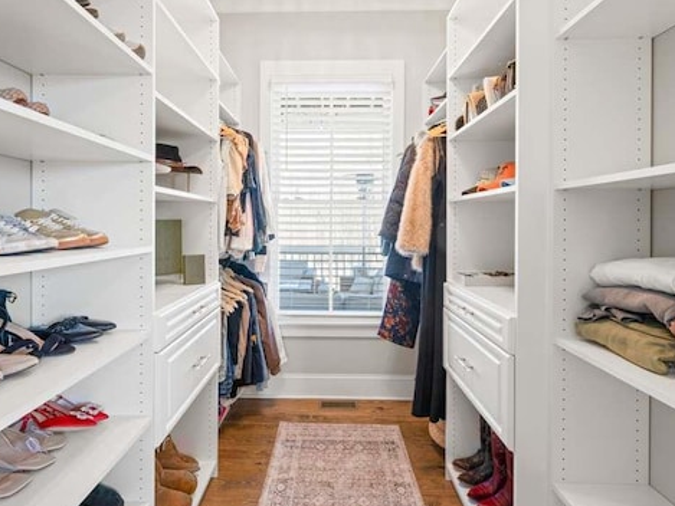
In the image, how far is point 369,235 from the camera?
324 cm

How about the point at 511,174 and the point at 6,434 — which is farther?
the point at 511,174

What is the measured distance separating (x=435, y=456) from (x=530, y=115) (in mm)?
1791

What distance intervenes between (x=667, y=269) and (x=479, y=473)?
1.35 metres

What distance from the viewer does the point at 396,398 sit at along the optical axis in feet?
10.6

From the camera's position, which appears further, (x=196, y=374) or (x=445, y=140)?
(x=445, y=140)

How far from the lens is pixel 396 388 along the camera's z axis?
324 cm

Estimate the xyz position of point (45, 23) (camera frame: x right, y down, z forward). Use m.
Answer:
(-0.67, -0.53, 1.08)

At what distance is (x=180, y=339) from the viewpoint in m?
1.69

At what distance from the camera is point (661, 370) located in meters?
1.05

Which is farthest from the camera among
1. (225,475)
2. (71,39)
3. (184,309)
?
(225,475)

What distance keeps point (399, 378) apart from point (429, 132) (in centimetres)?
163

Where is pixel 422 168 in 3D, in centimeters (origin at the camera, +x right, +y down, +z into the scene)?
(41, -41, 238)

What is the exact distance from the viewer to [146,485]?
4.86 feet

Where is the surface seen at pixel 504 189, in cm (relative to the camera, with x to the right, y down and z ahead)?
(55, -21, 160)

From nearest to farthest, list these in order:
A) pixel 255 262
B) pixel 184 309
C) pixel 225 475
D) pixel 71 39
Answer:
pixel 71 39 < pixel 184 309 < pixel 225 475 < pixel 255 262

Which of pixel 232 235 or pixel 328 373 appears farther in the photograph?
pixel 328 373

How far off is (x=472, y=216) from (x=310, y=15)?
1836 millimetres

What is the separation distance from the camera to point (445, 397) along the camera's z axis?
2403 mm

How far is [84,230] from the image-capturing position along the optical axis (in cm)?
126

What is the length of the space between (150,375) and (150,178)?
592 mm

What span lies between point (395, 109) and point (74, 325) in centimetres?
241

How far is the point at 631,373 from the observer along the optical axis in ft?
3.58
